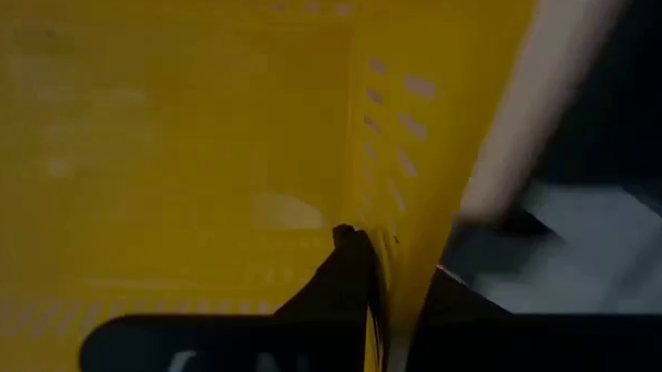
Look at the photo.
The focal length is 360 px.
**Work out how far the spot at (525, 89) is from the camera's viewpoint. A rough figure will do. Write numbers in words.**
fourteen centimetres

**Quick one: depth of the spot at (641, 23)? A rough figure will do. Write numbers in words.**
fourteen centimetres

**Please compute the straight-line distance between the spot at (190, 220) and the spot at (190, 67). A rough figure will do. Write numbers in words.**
seven centimetres

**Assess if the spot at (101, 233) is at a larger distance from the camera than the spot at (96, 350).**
yes

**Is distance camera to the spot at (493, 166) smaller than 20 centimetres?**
yes

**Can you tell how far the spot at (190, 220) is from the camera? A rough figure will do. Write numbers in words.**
seventeen centimetres

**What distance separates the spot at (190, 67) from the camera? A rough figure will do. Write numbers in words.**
fourteen centimetres

